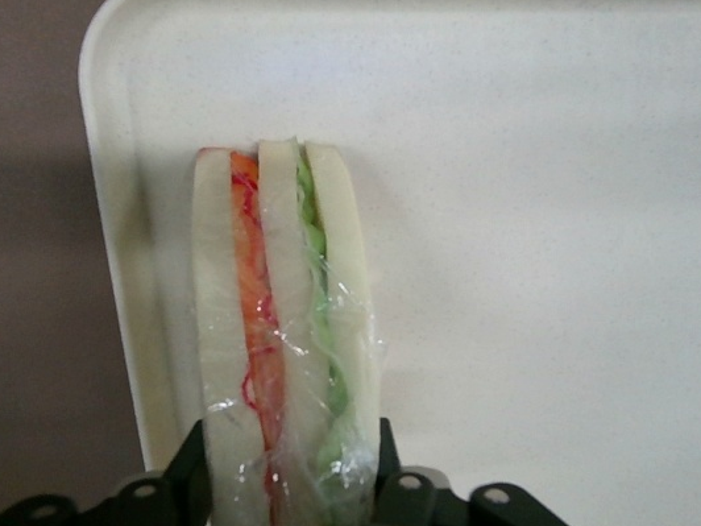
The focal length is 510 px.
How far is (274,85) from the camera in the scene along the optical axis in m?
0.171

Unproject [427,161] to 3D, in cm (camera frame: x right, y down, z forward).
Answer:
(2.8, -3.6, 18.2)

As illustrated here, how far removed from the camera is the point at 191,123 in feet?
0.562

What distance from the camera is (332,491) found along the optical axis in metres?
0.116

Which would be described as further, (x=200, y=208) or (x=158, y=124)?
(x=158, y=124)

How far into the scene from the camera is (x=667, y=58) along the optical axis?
0.178 metres

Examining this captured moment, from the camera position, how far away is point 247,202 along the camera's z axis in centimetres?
14.8

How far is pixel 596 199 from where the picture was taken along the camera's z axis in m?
0.190

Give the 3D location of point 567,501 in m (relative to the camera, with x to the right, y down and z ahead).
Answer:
(0.099, 0.109, 0.228)

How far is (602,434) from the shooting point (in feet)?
0.721

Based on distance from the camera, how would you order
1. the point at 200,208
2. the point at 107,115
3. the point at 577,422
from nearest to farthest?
the point at 200,208 → the point at 107,115 → the point at 577,422

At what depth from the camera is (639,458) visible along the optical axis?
0.225 metres

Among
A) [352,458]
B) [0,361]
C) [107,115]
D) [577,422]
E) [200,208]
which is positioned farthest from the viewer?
[577,422]

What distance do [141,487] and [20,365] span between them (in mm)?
109

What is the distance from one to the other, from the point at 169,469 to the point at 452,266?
118 mm

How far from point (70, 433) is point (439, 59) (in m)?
0.197

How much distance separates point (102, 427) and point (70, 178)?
97 mm

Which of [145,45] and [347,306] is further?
[145,45]

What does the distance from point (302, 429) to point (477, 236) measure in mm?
104

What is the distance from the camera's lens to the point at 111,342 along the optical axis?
0.192 metres

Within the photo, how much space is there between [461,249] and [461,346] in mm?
40

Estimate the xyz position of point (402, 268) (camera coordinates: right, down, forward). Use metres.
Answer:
(0.020, 0.002, 0.191)

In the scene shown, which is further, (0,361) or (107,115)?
(0,361)
